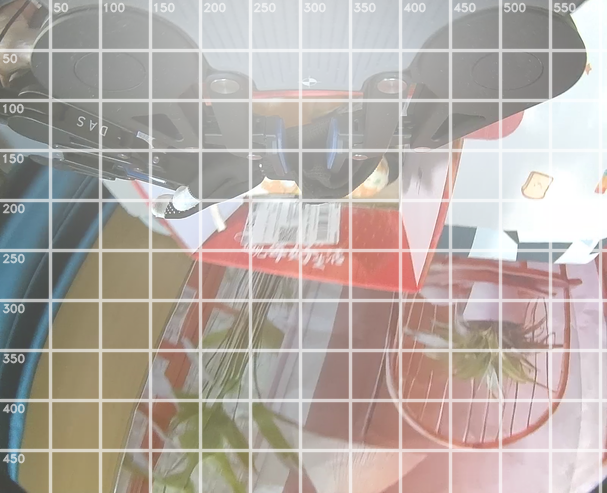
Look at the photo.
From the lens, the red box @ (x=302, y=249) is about 35 centimetres away.
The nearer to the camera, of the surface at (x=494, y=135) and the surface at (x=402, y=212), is the surface at (x=494, y=135).
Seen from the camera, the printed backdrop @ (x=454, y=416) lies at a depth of 37 centimetres.
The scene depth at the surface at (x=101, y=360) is 50 centimetres.
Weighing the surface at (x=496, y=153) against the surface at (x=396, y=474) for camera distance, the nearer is the surface at (x=496, y=153).
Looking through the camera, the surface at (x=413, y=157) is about 25 centimetres away.
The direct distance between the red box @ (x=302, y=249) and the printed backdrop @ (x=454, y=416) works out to 39 centimetres.
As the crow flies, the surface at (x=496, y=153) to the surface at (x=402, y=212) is 14 centimetres.
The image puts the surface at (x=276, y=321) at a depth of 57 centimetres.
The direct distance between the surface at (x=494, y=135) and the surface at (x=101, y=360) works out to 84 centimetres.
